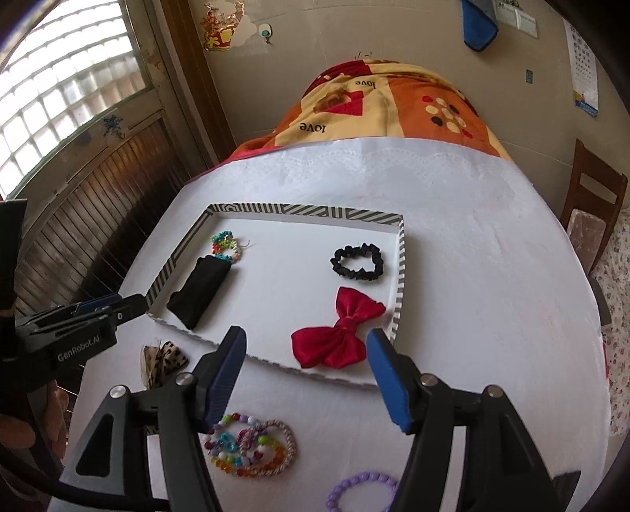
### I need the actual distance from the spot at pixel (305,448) to the spot at pixel (297,184), not the on-screen one. Reply in plain English.
The estimated distance from the spot at pixel (297,184) to the spot at pixel (305,448) is 38.6 centimeters.

### Please tell me the depth of the spot at pixel (293,121) as seen from the camera. Reply in plain English.
The depth of the spot at pixel (293,121) is 47.3 centimeters.

### Now find how far the spot at pixel (341,255) is from the spot at pixel (157,94). Reply in plain English.
A straight line from the spot at pixel (157,94) to the spot at pixel (341,255) would be 66.2 centimeters long.

### So how far away from us is the spot at pixel (415,179) in this picture? Reply in plain English.
The spot at pixel (415,179) sits 35.3 centimeters from the camera.

